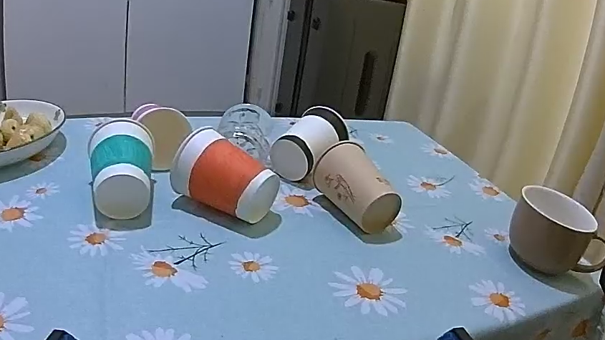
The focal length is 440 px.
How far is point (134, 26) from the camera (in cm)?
157.6
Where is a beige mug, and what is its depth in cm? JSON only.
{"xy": [550, 229], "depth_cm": 38.2}
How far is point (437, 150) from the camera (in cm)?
70.2
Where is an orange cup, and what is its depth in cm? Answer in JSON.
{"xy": [227, 185], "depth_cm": 41.9}
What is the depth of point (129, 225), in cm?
41.3
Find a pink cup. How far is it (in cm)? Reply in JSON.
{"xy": [160, 124], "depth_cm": 49.6}
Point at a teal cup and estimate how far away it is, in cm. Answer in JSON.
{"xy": [117, 172], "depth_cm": 39.2}
